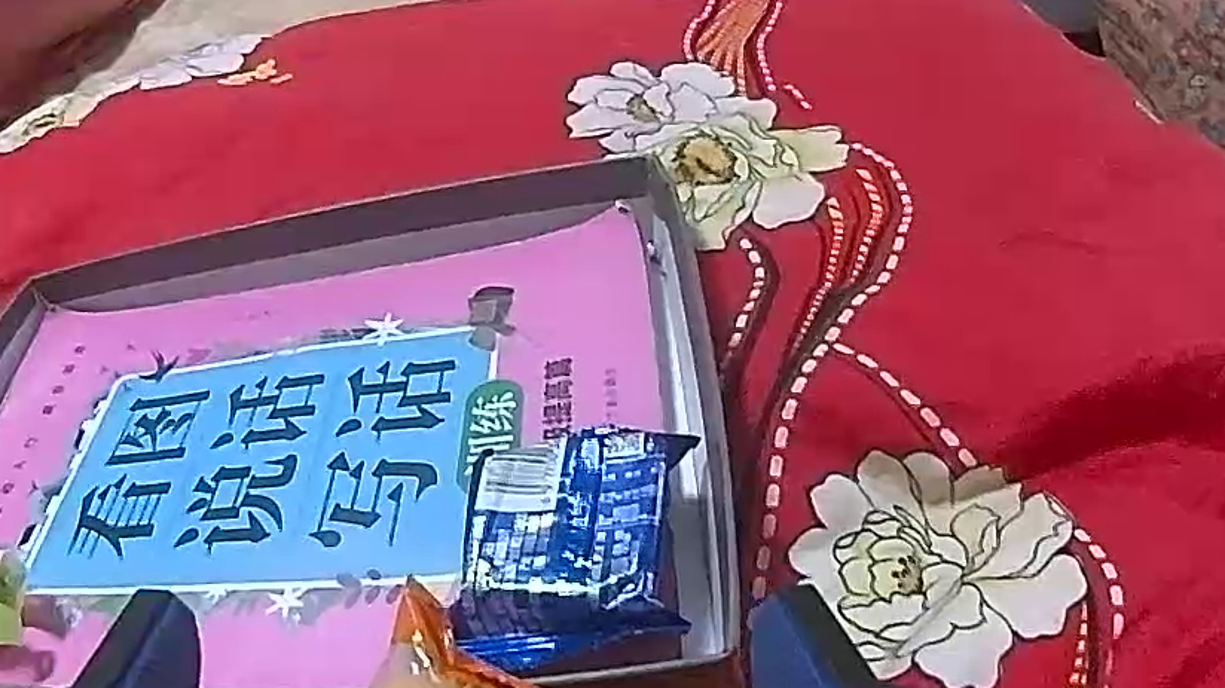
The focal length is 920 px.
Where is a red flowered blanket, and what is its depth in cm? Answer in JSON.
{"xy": [1090, 456], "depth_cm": 23.4}
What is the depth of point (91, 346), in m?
0.393
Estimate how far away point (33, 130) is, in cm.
70.5
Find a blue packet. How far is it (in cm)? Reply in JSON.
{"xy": [562, 569], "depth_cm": 21.4}
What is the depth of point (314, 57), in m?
0.643
